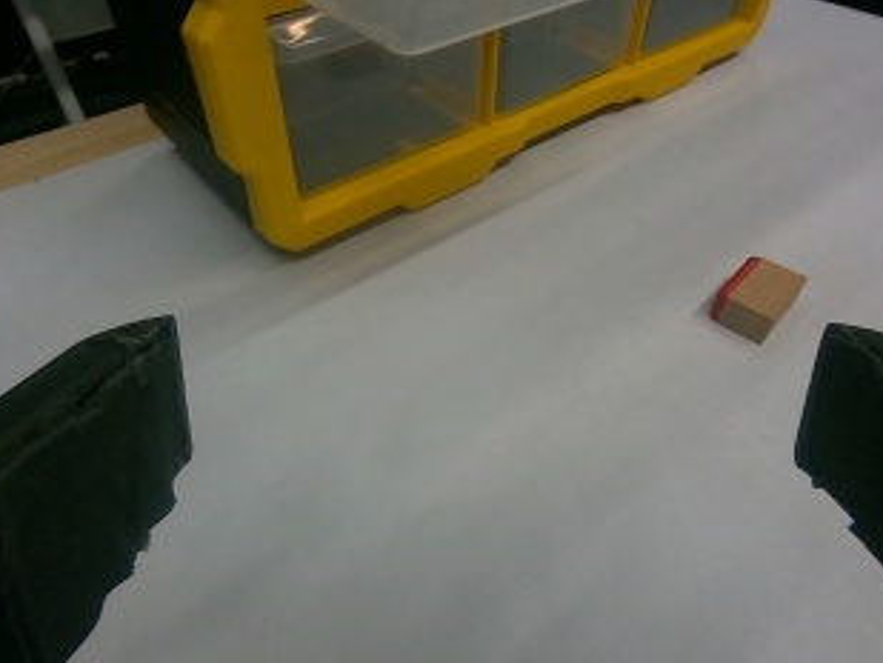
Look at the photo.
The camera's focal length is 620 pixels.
Query: Width across the block, please.
Result: 2.5cm
Query: If I drew a straight line from the block near (755, 295) to the organizer near (401, 135), how long would it be?
Result: 17.3cm
Query: Given the organizer and the block, return the one closer to the camera.
Result: the block
